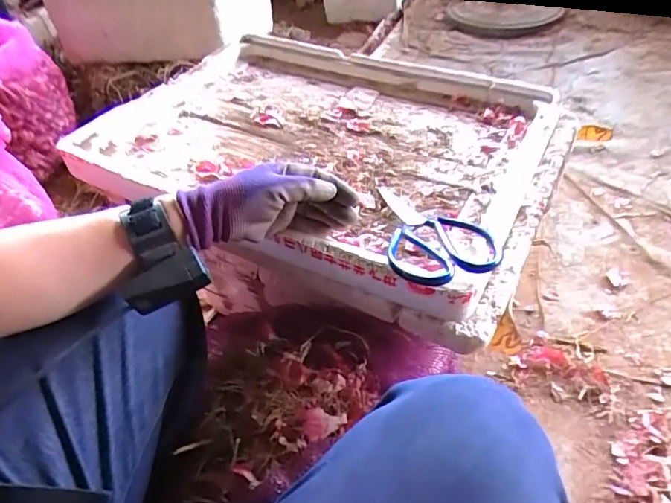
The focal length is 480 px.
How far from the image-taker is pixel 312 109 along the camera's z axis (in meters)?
0.688

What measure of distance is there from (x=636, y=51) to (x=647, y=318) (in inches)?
49.80

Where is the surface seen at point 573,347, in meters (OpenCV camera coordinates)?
(0.393, 0.159, 0.790)

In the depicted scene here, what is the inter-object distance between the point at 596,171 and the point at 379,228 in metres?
0.831

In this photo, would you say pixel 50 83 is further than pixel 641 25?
No

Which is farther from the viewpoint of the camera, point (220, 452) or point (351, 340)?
point (351, 340)

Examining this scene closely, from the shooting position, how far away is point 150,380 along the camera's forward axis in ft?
1.481

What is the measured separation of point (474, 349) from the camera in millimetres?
468

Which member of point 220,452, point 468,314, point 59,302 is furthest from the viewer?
point 220,452

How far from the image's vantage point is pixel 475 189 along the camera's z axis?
22.36 inches

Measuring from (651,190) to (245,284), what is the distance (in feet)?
3.041

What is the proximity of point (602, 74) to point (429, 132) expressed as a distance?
4.040 ft

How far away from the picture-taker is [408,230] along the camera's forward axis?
1.635 ft

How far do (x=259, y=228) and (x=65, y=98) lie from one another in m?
1.140

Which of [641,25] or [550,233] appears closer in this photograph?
[550,233]

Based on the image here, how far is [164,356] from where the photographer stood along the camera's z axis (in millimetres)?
467

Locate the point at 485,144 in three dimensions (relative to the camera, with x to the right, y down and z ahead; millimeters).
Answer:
(199, -142, 635)

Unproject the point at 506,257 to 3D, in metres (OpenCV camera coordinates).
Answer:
(0.184, 0.006, 0.513)

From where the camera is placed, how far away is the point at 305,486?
32.5cm

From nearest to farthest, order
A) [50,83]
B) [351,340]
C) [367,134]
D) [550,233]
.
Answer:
[351,340] → [367,134] → [550,233] → [50,83]

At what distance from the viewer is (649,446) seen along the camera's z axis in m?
0.663

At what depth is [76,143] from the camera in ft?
2.010

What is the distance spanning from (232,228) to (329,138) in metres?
0.260
